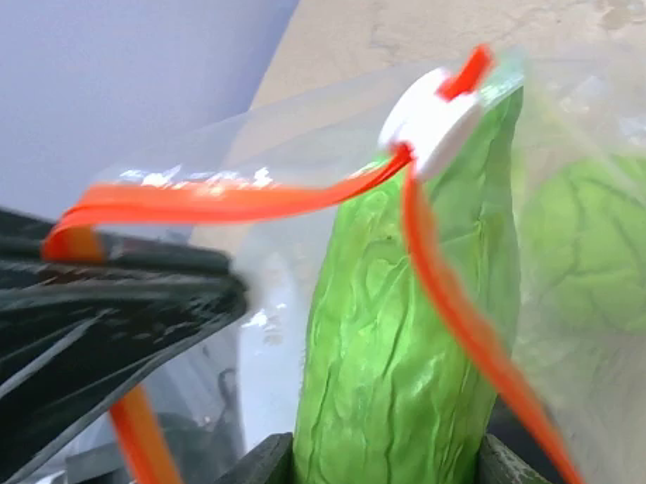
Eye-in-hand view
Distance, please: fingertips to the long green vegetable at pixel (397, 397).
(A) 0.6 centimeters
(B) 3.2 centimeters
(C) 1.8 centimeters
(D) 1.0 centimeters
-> B
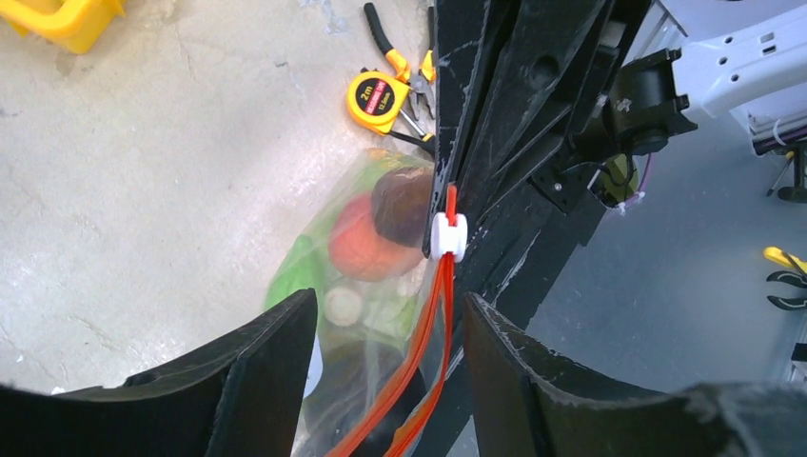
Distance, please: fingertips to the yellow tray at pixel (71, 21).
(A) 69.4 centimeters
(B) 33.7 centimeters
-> B
